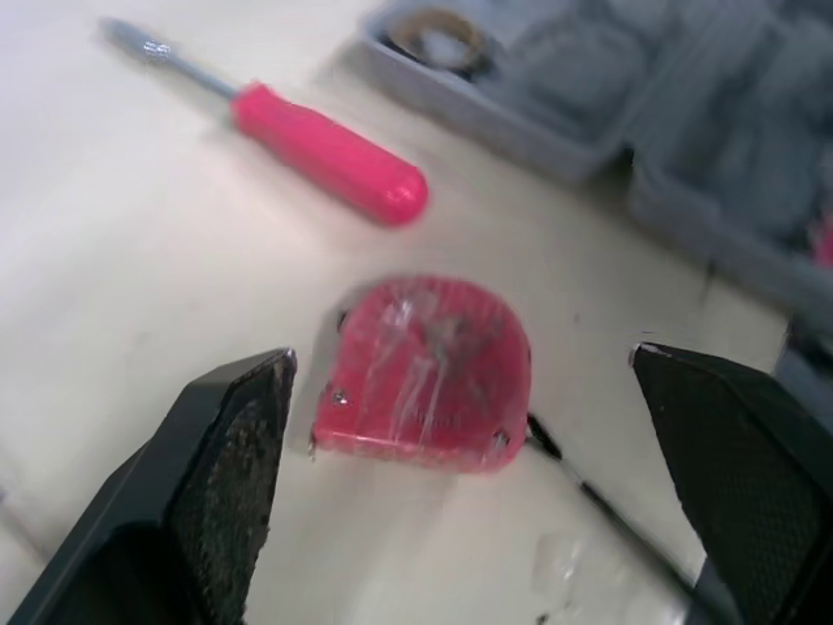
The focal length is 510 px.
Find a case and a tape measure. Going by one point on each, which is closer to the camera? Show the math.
Case: at (586, 77), depth ≈ 20.7 cm
Tape measure: at (423, 370), depth ≈ 14.3 cm
Compare the depths: 14.3 < 20.7
Answer: tape measure
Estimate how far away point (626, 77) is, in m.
0.205
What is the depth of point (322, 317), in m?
0.161
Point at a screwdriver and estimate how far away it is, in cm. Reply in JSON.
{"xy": [326, 151], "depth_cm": 18.0}
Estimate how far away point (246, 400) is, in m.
0.076
